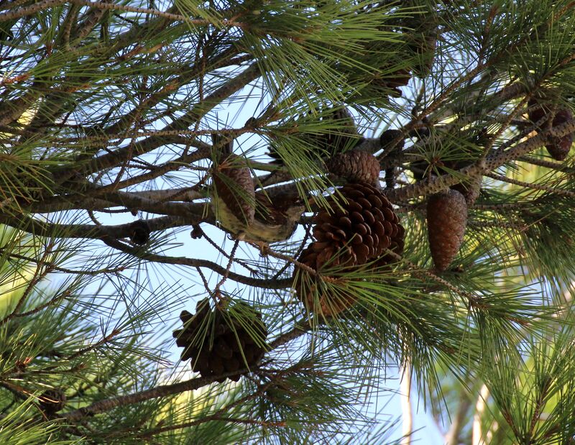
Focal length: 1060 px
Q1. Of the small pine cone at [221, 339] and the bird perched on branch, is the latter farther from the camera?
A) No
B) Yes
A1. A) No

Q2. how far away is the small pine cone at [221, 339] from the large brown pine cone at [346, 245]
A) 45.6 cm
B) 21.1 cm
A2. B) 21.1 cm

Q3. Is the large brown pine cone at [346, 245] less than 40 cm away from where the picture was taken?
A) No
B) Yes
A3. A) No

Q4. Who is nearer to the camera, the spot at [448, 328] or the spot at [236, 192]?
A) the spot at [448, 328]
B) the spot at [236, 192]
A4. B) the spot at [236, 192]

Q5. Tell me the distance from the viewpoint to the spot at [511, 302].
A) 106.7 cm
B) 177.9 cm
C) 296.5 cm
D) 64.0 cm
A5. A) 106.7 cm

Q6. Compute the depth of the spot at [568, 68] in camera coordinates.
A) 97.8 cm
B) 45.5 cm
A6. A) 97.8 cm

